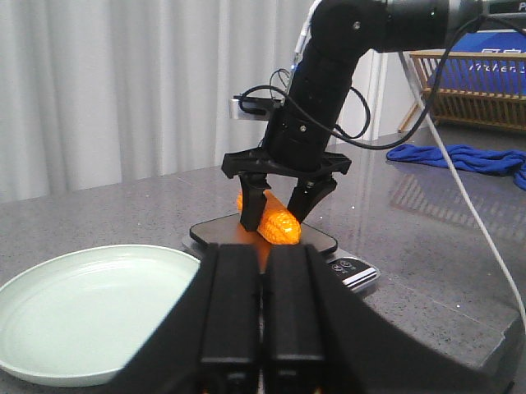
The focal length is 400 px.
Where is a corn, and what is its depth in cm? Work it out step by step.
Location: (277, 226)
Edge pixels: (262, 235), (287, 210)
Apparent size = √((287 - 262)² + (235 - 210)²) = 35 px
Real size ≈ 4.1 cm
Distance from the camera = focal length × real size / apparent size = 400 × 4.1 / 35 = 46.9 cm
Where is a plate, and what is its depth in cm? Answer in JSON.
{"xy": [74, 315], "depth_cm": 37.1}
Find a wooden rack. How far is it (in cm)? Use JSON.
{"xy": [472, 83], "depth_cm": 127.1}
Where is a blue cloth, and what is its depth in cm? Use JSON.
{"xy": [460, 155], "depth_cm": 93.3}
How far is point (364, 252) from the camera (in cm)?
51.5
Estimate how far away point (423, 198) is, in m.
0.723
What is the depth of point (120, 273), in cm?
43.5
